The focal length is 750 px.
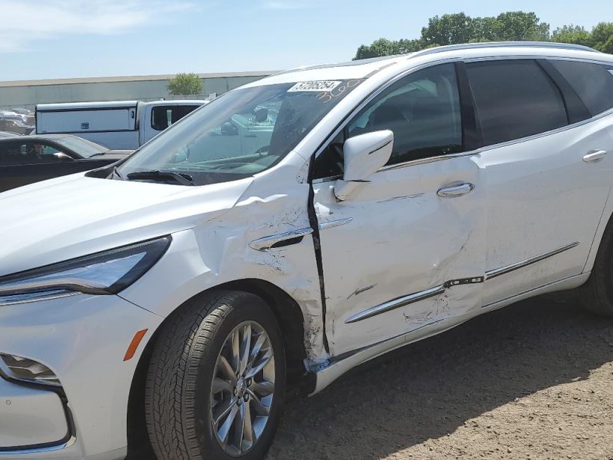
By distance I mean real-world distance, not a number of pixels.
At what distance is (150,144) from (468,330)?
2435 millimetres

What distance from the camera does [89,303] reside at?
2803 millimetres

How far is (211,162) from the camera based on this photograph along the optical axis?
3773mm

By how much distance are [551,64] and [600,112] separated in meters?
0.46

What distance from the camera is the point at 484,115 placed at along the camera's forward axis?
14.0 feet

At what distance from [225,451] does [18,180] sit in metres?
11.1

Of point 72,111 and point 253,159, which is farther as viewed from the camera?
point 72,111

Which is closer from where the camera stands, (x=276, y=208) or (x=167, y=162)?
(x=276, y=208)

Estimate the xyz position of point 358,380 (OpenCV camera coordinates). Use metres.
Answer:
(0.30, 0.88, 4.36)

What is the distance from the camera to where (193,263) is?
119 inches

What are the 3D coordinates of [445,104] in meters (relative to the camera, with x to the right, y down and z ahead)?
(0.76, -0.68, 4.16)

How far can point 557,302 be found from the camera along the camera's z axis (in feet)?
18.6

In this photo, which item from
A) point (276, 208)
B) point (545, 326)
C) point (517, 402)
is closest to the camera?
point (276, 208)

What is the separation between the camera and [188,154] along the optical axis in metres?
4.00

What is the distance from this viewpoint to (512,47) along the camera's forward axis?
15.5 ft

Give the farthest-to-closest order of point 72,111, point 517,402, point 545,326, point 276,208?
point 72,111 → point 545,326 → point 517,402 → point 276,208

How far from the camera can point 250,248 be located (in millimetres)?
3228

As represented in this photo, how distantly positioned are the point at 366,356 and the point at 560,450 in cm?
100

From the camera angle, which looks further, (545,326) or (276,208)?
(545,326)

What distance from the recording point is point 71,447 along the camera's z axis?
2854mm

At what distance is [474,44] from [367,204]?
1.69 meters

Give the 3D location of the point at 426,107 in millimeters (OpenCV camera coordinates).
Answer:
(640, -648, 4050)

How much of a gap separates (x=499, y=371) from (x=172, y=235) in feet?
7.61
